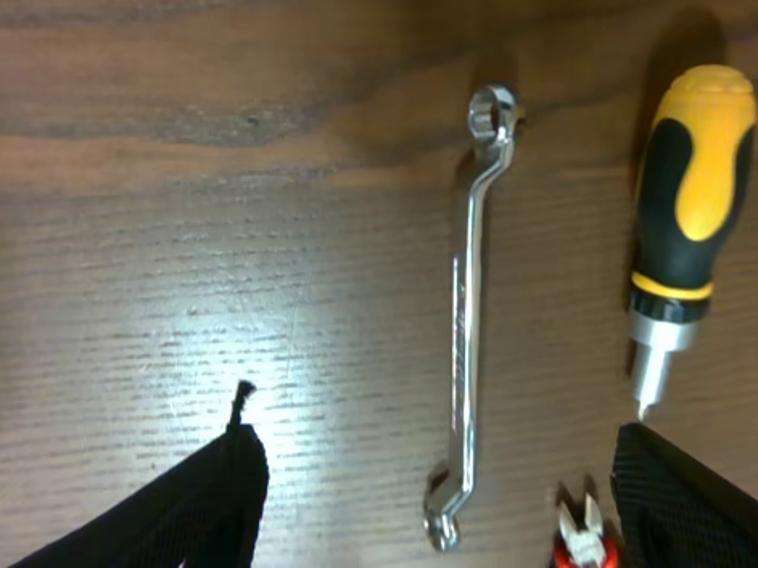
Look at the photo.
**Question:** Up-down offset from the TCP line to the screwdriver, per the wrist camera?
**Answer:** Roughly 3.6cm up.

**Question:** The screwdriver: still ahead of the fingertips after they advance 3cm in the direction they face? (Y/N)
**Answer:** Y

**Question:** how far left or right do the fingers have to go to be in line with the screwdriver
**Answer:** About 7.1cm right, I think.

